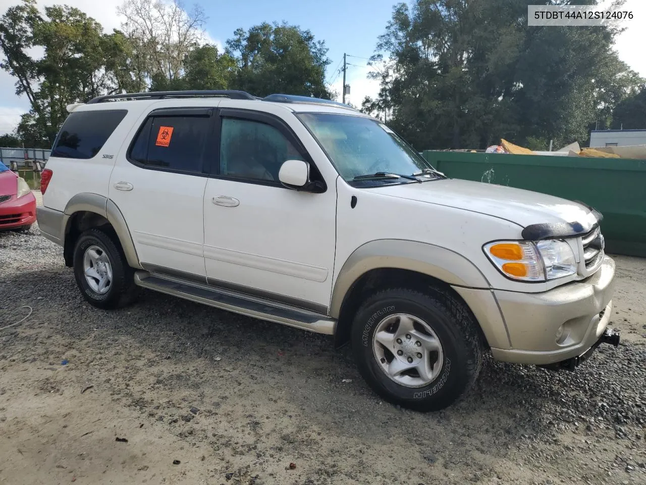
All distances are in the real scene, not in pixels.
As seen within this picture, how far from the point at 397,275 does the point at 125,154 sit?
2.78 metres

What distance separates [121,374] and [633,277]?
19.7 feet

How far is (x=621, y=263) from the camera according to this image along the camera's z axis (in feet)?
22.5

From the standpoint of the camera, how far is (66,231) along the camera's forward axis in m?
4.79

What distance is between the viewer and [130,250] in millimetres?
4309

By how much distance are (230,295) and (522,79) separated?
31.1 meters

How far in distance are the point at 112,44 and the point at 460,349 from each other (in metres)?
43.4

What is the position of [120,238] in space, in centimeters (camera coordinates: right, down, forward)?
(-182, -4, 434)

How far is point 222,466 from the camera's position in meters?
2.54

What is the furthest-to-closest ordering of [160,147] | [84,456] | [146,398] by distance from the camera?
[160,147] > [146,398] > [84,456]

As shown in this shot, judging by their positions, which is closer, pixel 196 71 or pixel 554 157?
pixel 554 157

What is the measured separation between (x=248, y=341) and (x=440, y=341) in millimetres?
1830

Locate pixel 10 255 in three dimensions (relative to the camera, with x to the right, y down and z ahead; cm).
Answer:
(-441, 18, 681)

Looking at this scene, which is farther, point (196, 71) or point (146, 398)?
point (196, 71)

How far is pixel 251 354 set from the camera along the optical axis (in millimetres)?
3844

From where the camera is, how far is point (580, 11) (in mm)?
28609

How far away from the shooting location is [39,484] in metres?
2.39

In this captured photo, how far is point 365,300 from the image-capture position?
3184mm

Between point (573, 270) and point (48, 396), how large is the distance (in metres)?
3.40

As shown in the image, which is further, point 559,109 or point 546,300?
point 559,109

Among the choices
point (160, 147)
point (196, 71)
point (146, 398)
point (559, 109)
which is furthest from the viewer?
point (196, 71)

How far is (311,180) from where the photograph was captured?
3.25m

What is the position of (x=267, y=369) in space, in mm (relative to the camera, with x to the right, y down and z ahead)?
(-413, 948, 3607)
